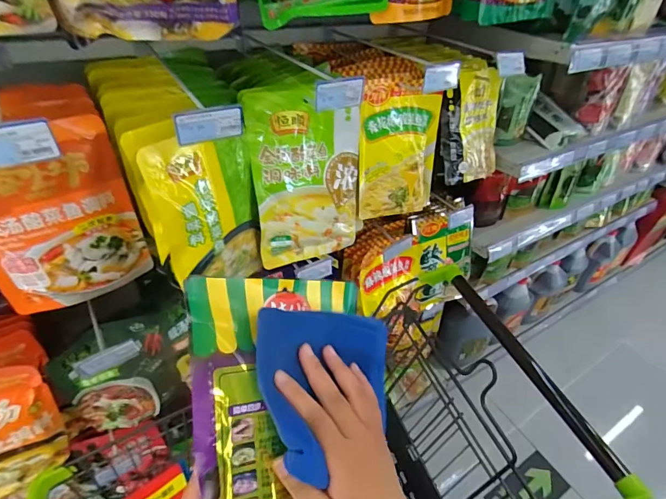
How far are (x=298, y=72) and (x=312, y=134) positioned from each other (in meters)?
0.12

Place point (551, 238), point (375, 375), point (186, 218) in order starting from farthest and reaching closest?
point (551, 238), point (186, 218), point (375, 375)

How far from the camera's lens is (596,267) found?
5.627ft

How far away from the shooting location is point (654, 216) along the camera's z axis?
1.74 m

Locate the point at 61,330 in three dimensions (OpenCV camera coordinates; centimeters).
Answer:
(-60.6, 18.1, 93.1)

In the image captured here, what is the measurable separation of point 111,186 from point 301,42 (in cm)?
50.1

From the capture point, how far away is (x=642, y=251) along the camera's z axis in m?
1.98

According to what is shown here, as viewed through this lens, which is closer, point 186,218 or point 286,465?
point 286,465

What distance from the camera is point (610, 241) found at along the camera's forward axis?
165.7 cm

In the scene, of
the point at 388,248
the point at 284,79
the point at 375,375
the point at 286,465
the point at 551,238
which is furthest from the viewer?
the point at 551,238

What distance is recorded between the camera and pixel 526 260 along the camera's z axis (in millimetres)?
1302

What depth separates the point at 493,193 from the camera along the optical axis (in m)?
1.07

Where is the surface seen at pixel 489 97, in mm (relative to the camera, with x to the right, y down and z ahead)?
(339, -328, 832)

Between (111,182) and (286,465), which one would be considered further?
(111,182)

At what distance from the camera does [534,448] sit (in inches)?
56.70

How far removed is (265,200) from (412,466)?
0.56 m

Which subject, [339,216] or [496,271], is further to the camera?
[496,271]

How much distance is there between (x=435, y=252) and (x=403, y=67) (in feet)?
1.53

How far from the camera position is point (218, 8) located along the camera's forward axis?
46.6cm

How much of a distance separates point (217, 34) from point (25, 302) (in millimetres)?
466

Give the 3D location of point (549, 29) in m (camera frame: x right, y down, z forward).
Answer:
(0.431, -0.439, 0.758)

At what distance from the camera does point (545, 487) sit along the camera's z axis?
1340 millimetres

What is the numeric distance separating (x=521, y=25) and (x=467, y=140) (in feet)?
0.83
